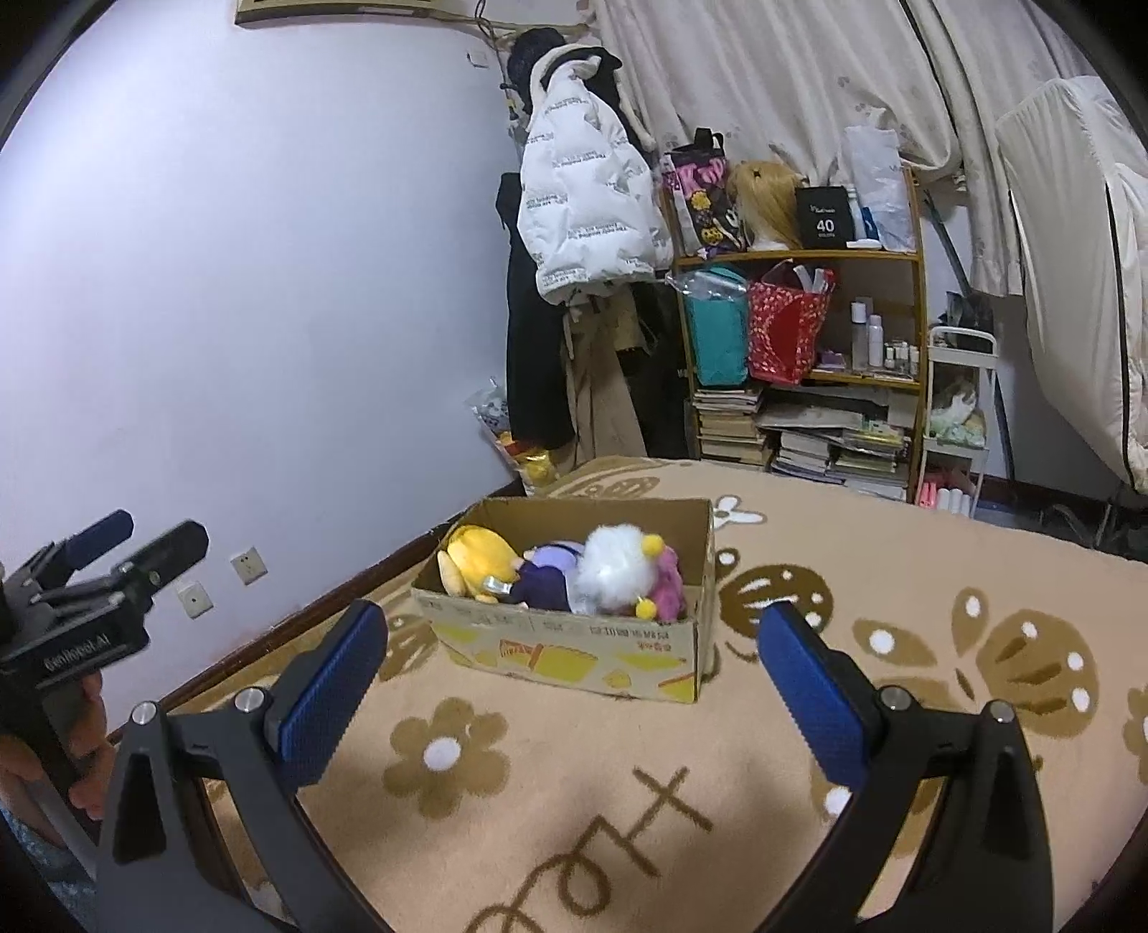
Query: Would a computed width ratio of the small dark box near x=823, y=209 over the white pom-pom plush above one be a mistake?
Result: No
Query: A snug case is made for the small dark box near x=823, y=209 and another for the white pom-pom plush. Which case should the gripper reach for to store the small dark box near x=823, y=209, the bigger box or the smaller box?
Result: The bigger box
